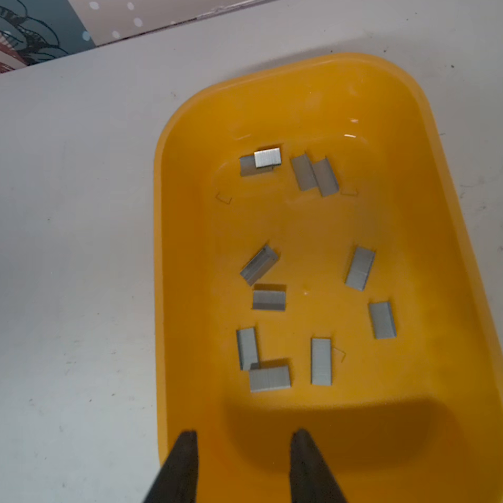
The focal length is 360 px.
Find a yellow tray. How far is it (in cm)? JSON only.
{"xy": [414, 425], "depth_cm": 20.5}
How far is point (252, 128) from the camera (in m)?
0.261
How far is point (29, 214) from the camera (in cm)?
32.0
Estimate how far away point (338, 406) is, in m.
0.220
